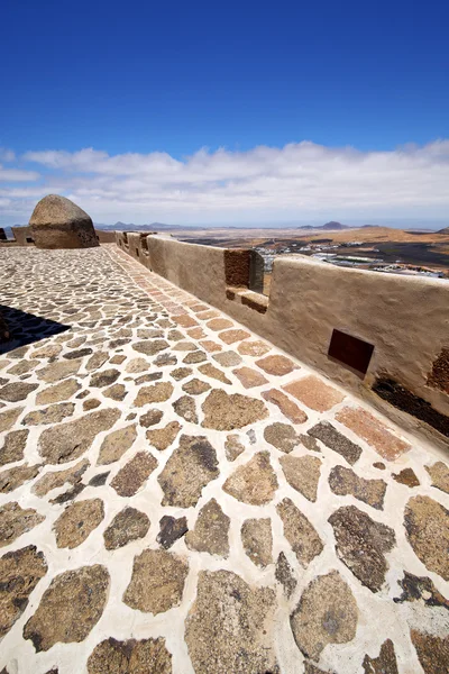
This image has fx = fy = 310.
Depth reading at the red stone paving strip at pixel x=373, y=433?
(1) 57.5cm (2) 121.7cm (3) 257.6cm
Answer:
2
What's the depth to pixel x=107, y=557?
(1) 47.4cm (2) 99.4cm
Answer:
2
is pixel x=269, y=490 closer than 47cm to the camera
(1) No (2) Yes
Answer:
1
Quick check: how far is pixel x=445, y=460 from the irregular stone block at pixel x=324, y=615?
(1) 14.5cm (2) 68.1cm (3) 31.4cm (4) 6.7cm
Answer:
2
